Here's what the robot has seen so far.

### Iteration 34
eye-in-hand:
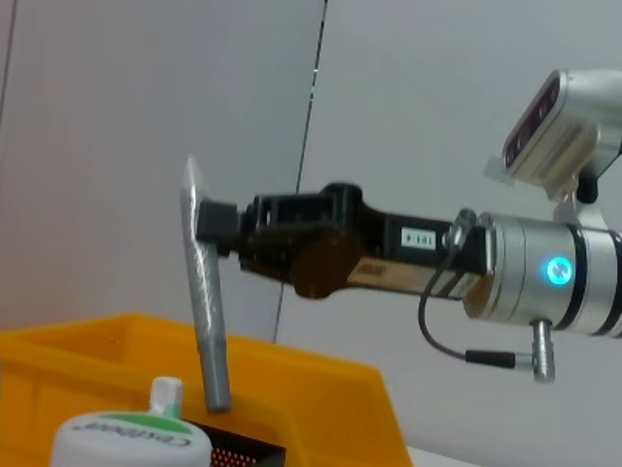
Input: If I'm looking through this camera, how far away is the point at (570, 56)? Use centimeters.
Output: Approx. 85.3 cm

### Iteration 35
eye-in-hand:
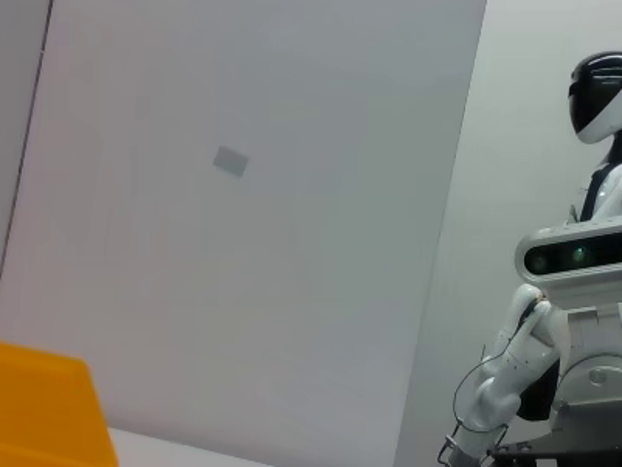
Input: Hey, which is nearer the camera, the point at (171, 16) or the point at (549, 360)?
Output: The point at (171, 16)
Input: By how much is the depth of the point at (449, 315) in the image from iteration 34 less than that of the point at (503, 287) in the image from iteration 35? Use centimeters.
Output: 170.5 cm
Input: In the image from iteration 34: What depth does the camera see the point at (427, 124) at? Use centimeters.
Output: Approx. 91.0 cm
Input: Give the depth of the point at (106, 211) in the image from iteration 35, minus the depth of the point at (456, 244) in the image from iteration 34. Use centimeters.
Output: 43.8 cm
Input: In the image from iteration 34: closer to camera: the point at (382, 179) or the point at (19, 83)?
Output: The point at (19, 83)
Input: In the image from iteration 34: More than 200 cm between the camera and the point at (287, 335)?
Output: No
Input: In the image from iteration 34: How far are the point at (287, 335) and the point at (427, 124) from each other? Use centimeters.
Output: Approx. 25.9 cm
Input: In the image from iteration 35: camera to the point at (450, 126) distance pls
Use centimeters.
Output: Approx. 87.8 cm
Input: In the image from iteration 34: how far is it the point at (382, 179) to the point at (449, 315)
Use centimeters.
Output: Approx. 15.0 cm
